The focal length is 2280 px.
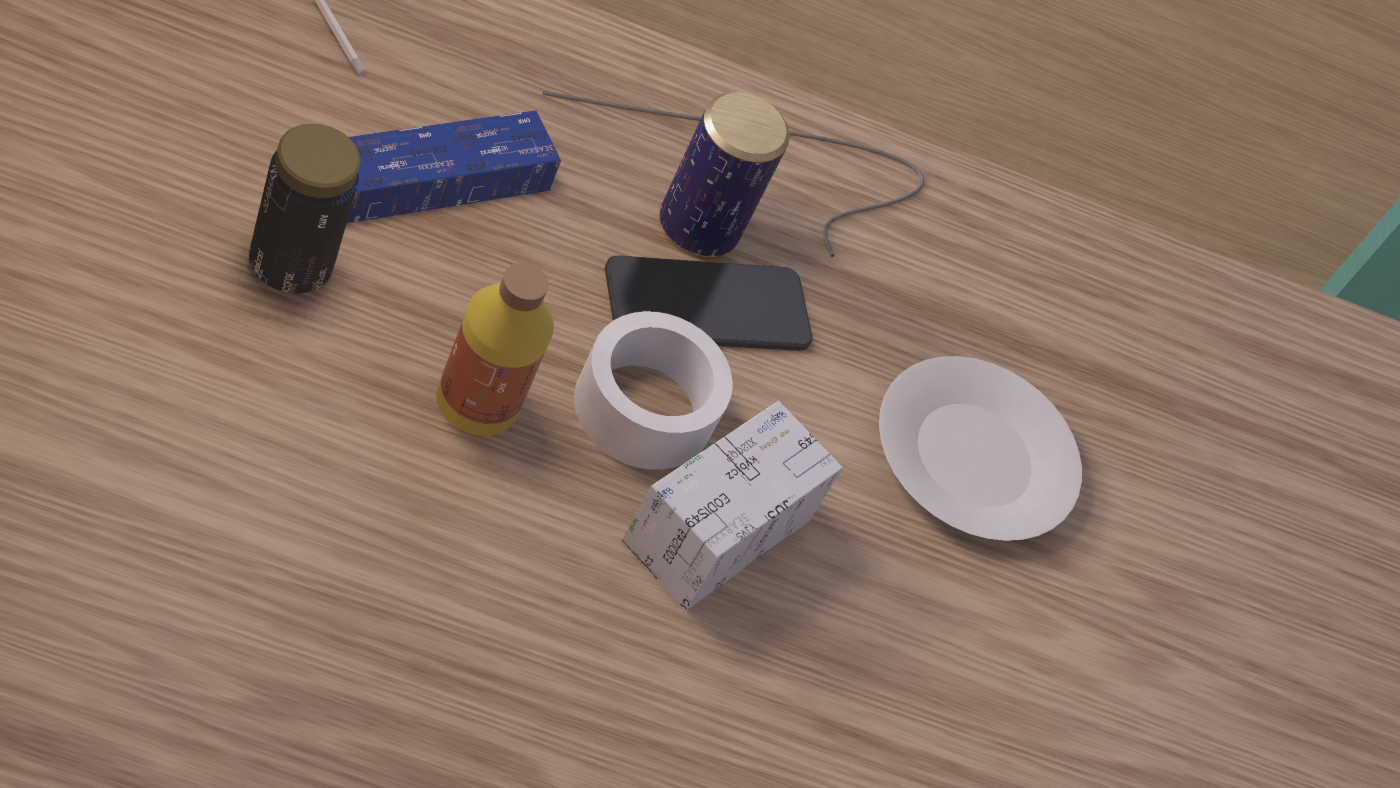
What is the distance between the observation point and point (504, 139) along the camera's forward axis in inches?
66.79

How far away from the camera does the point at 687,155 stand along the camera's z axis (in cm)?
168.8

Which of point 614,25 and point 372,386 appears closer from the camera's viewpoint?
point 372,386

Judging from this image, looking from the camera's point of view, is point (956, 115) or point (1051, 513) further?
point (956, 115)

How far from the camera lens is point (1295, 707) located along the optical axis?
166.8cm

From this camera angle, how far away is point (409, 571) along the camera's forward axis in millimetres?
1506

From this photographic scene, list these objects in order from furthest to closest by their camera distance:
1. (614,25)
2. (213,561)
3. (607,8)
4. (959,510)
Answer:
(607,8) > (614,25) > (959,510) > (213,561)

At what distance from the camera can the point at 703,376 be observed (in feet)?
5.358

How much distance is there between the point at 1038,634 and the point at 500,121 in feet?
1.794

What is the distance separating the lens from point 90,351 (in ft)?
5.013

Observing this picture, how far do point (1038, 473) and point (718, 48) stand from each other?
160.7 cm

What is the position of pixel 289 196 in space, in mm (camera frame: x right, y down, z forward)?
(-273, -131, 1520)

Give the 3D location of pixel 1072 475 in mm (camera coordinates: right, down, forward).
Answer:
(279, 61, 1709)

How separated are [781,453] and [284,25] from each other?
52.6 cm

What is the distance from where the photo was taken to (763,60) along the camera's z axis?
10.565ft

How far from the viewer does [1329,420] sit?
6.055 ft

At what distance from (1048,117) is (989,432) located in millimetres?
1693
